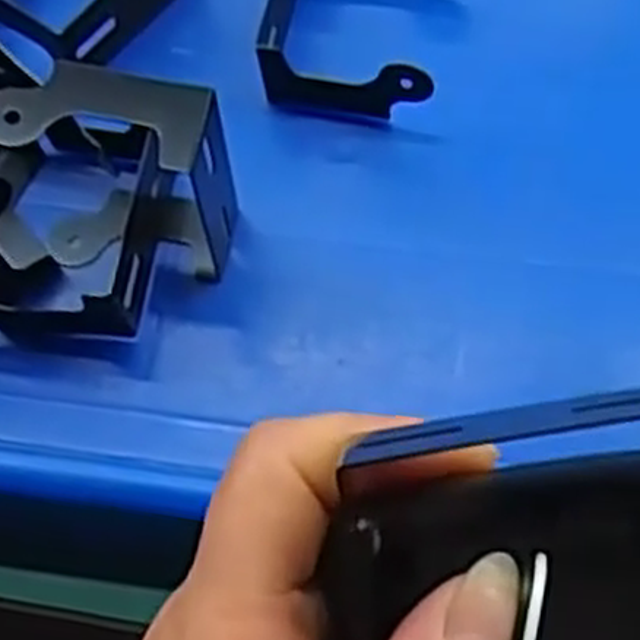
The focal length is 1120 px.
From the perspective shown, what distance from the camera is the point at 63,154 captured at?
354 mm

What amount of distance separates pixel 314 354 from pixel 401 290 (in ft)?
0.103

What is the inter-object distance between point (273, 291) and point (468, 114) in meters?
0.086

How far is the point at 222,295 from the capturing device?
13.07 inches

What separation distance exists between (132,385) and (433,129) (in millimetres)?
121

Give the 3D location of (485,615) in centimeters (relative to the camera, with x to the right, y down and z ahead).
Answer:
(2.6, 4.6, 17.2)

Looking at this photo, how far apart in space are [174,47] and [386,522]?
0.220m

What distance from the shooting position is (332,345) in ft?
1.051

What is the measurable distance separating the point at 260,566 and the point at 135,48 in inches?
8.75

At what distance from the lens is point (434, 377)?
31.1 centimetres

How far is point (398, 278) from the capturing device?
0.327 metres

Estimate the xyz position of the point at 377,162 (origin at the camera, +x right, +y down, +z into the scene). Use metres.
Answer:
(0.018, -0.048, 0.346)

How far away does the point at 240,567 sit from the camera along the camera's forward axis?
7.23 inches

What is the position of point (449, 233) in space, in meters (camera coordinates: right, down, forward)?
(0.039, -0.026, 0.333)

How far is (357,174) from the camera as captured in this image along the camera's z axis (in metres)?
0.344

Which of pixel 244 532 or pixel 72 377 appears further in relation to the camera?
pixel 72 377

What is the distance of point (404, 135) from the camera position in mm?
351

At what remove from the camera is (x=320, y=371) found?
0.317m

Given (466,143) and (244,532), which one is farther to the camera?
(466,143)

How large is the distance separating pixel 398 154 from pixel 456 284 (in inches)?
1.93
